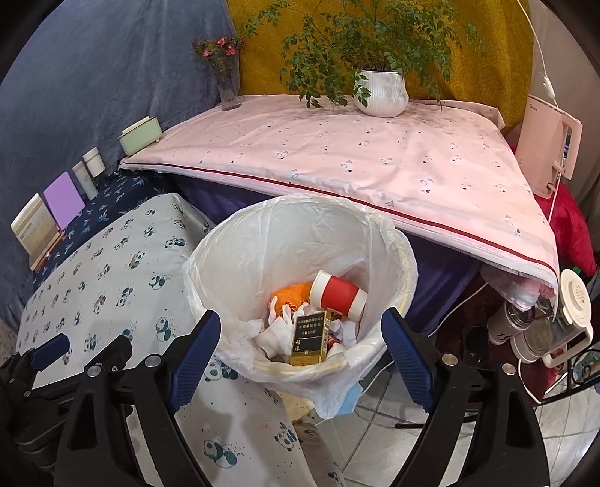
1. Find a red cup and give the pixel.
(339,294)
2. Tell me the distance from the camera to the surface at (328,317). I need it in centimetres.
I'd say 32.9 cm.
3. Point to the bin, then give the depth in centimetres.
(397,240), 24.9 cm
